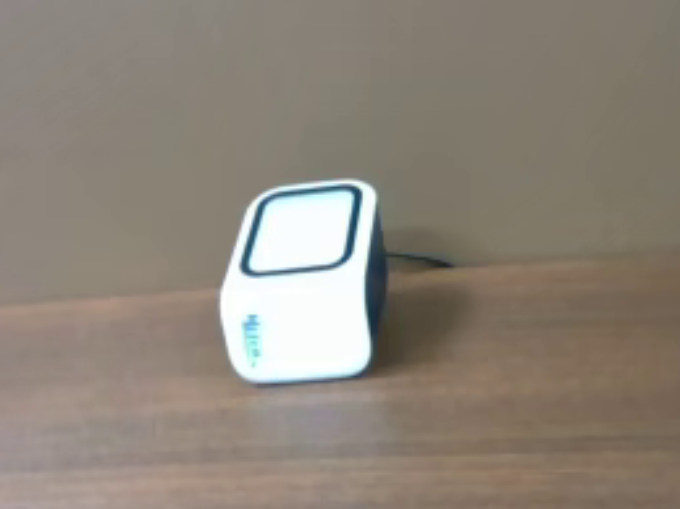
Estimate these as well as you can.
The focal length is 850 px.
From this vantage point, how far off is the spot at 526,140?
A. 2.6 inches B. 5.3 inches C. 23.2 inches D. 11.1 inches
C
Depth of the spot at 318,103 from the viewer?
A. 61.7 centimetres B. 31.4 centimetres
A
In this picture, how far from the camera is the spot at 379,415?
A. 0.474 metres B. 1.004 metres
A
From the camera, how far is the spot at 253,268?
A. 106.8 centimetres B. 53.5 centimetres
B
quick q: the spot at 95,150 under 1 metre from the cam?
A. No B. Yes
B
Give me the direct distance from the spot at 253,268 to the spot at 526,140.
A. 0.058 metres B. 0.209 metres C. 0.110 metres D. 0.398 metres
B
